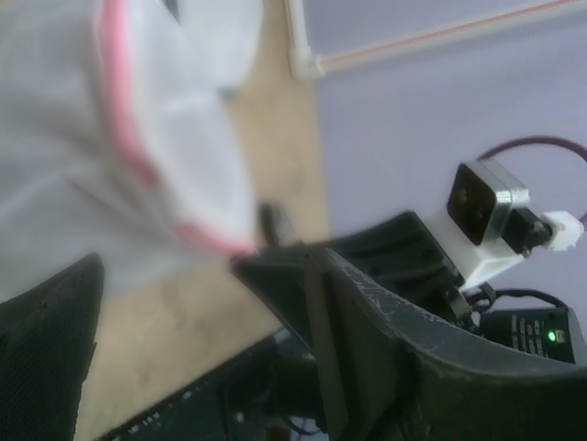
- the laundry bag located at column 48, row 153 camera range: 213 mm
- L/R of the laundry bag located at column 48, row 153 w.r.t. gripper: Left
